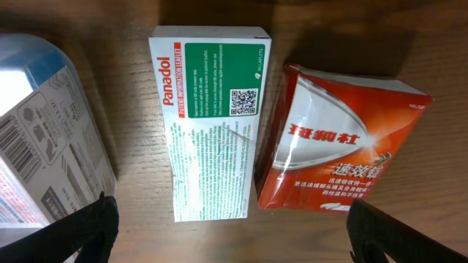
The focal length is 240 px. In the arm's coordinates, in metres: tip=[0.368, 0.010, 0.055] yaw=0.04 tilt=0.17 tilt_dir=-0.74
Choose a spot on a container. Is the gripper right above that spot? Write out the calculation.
Container: pixel (33, 87)
Spot straight below the gripper: (223, 157)
Gap right in the image ~ -0.075 m
Gap up in the image ~ 0.044 m
Image right, in the arm's axes = (cos(yaw), sin(yaw)) = (cos(0.04), sin(0.04)) = (0.999, 0.040)
Image up, in the arm's axes = (-sin(yaw), cos(yaw)) = (-0.040, 0.999)
Move = gap right * image right + gap up * image up = -0.075 * (0.999, 0.040) + 0.044 * (-0.040, 0.999) = (-0.077, 0.041) m
Goal = tip + move = (0.368, 0.010) + (-0.077, 0.041) = (0.291, 0.051) m
Length of the move = sqrt((-0.077)**2 + 0.041**2) = 0.087 m
Lined up (within 0.02 m)? 0.087 >= 0.02, so no
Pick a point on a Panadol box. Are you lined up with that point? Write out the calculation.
Panadol box: pixel (210, 125)
Spot straight below the gripper: (223, 157)
Gap right in the image ~ -0.005 m
Gap up in the image ~ 0.021 m
Image right, in the arm's axes = (cos(yaw), sin(yaw)) = (cos(0.04), sin(0.04)) = (0.999, 0.040)
Image up, in the arm's axes = (-sin(yaw), cos(yaw)) = (-0.040, 0.999)
Move = gap right * image right + gap up * image up = -0.005 * (0.999, 0.040) + 0.021 * (-0.040, 0.999) = (-0.006, 0.021) m
Goal = tip + move = (0.368, 0.010) + (-0.006, 0.021) = (0.362, 0.031) m
Length of the move = sqrt((-0.006)**2 + 0.021**2) = 0.022 m
Lined up (within 0.02 m)? 0.022 >= 0.02, so no
